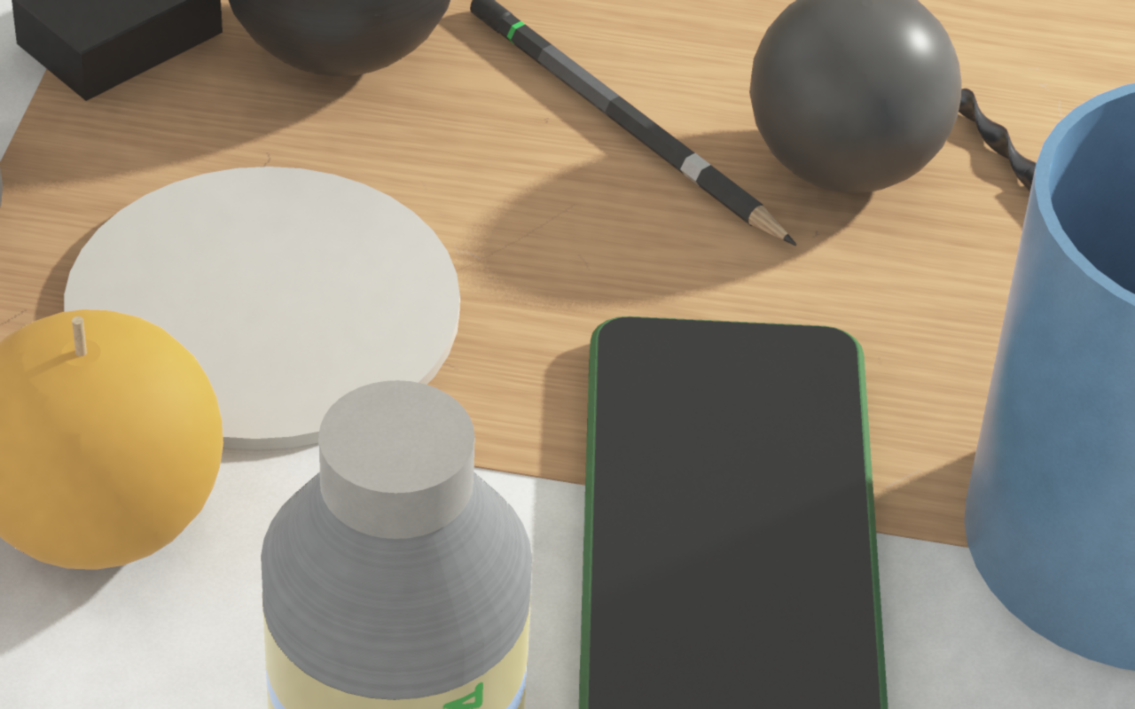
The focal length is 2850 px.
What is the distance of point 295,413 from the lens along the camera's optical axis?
0.707 metres

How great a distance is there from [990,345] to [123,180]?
0.774 ft

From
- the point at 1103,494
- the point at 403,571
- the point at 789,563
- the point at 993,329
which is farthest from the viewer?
the point at 993,329

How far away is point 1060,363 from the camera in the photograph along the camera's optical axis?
24.41 inches

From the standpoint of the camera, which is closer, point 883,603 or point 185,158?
point 883,603

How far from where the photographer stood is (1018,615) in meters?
0.674

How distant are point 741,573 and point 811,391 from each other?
2.53 inches

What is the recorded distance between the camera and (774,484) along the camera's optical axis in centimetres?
69.1

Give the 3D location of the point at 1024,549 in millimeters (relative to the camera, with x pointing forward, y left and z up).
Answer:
(660, -106, -45)

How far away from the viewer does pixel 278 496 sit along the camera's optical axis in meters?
0.693

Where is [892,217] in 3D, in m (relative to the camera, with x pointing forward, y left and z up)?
(0.774, -0.088, 0.037)

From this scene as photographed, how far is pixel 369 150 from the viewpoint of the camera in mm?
785

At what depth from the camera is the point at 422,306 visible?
2.414 ft

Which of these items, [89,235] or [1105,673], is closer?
[1105,673]

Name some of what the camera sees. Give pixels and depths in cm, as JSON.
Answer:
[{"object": "bottle", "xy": [396, 566], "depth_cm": 55.1}, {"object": "pencil", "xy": [629, 117], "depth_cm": 79.0}]

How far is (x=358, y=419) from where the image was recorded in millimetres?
552

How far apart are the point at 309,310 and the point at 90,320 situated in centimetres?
8.9

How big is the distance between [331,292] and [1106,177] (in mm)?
203
